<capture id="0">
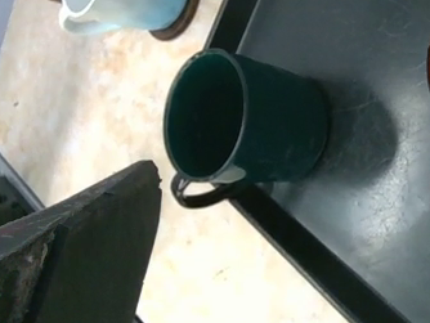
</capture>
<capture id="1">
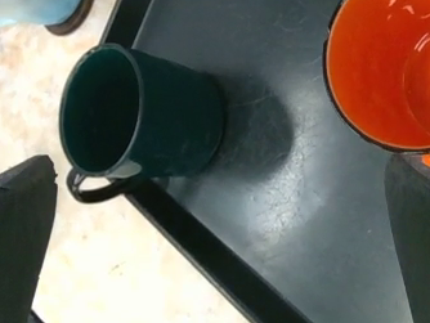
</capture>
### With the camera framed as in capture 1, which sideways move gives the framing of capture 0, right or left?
Left.

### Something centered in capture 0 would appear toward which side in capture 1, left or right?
Left.

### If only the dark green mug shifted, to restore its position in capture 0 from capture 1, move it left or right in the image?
Right.

